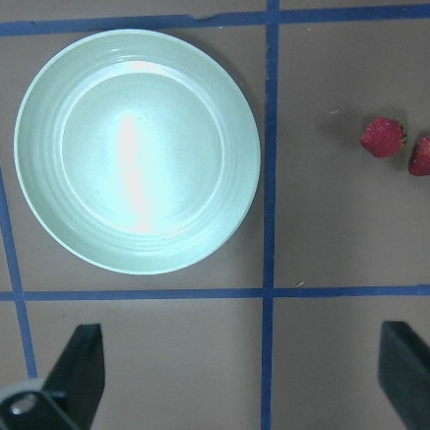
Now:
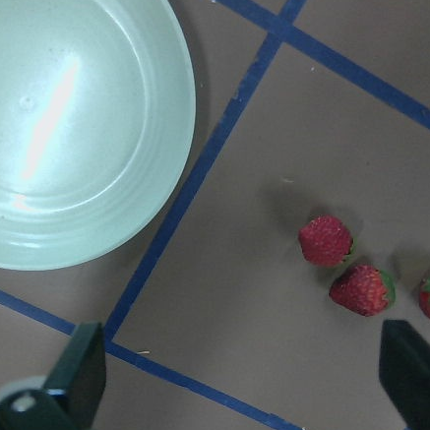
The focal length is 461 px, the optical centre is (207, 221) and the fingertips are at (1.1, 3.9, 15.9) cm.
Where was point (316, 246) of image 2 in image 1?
[377, 144]
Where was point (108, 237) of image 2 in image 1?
[235, 215]
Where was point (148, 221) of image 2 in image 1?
[255, 191]
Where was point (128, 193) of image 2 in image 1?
[232, 180]
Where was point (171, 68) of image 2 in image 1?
[217, 84]
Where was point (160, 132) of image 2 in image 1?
[232, 128]
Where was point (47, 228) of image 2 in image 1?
[193, 231]
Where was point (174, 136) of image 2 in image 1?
[242, 126]
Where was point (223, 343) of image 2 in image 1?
[353, 250]
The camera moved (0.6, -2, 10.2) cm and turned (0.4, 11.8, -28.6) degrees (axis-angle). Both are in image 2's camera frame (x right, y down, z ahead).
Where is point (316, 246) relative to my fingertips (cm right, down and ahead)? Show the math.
In image 1: (377, 144)
Lens distortion: small
Without the rotation = (377, 144) rotated by (-0.4, -11.8, 28.6) degrees = (293, 215)
Shift in y = 215 - 246 = -31 px
Pixels from centre = 215 - 221 = -6 px
Depth = (focal length * move down - pixels from centre * move ahead) / shift = (461 * (-2) - (-6) * 10.2) / (-31) = (-922 - (-61.2)) / (-31) = -860.8 / (-31) = 27.8 cm
Right of the camera = (x - centre x) * depth / focal length = (316 - 207) * 27.8 / 461 = 6.6 cm
Down from the camera = (y - centre y) * depth / focal length = (246 - 221) * 27.8 / 461 = 1.5 cm
Offset = (right, down, depth) - fingertips = (6.6, 1.5, 27.8) - (1.1, 3.9, 15.9) = (5.5, -2.4, 11.9) cm
Would the fingertips close on that exact spot? no
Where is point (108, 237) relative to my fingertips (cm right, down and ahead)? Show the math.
In image 1: (235, 215)
Lens distortion: small
Without the rotation = (235, 215) rotated by (-0.4, -11.8, 28.6) degrees = (142, 209)
Shift in x = 142 - 108 = 34 px
Pixels from centre = 142 - 207 = -65 px
Depth = (focal length * move right - pixels from centre * move ahead) / shift = (461 * 0.6 - (-65) * 10.2) / 34 = (276.6 - (-663)) / 34 = 939.6 / 34 = 27.6 cm
Right of the camera = (x - centre x) * depth / focal length = (108 - 207) * 27.6 / 461 = -5.9 cm
Down from the camera = (y - centre y) * depth / focal length = (237 - 221) * 27.6 / 461 = 1.0 cm
Offset = (right, down, depth) - fingertips = (-5.9, 1.0, 27.6) - (1.1, 3.9, 15.9) = (-7.0, -2.9, 11.7) cm
Would the fingertips close on that exact spot? no
